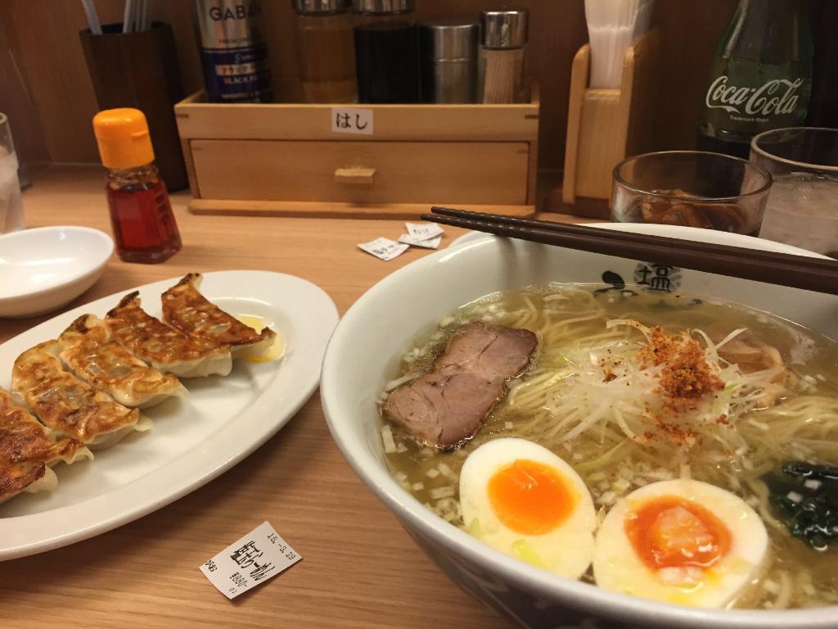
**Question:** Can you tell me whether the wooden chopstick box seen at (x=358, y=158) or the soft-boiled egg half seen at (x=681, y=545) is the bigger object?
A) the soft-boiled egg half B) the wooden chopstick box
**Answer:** B

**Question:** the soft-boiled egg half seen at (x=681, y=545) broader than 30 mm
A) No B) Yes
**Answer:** B

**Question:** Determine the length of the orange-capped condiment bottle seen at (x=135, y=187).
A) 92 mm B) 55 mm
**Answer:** A

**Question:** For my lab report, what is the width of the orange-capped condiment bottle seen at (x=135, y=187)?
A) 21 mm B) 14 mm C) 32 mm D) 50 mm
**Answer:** C

